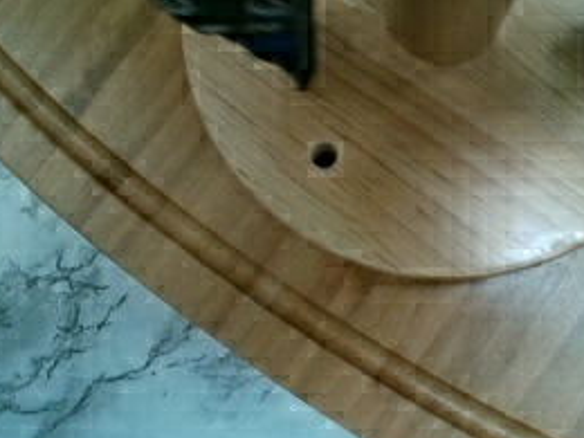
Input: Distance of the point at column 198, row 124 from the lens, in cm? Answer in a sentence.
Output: From the viewpoint of this photo, the point at column 198, row 124 is 21.2 centimetres away.
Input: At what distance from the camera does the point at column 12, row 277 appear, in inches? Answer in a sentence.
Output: The estimated depth of the point at column 12, row 277 from the camera is 9.1 inches.
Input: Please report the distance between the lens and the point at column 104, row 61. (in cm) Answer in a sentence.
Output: The distance between the lens and the point at column 104, row 61 is 21.7 centimetres.
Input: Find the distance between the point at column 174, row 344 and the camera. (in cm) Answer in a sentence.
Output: The point at column 174, row 344 lies at roughly 22.2 centimetres from the camera.
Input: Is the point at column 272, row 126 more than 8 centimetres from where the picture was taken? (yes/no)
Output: Yes
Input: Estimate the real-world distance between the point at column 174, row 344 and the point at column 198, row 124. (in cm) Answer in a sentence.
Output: The distance from the point at column 174, row 344 to the point at column 198, row 124 is 7.0 centimetres.
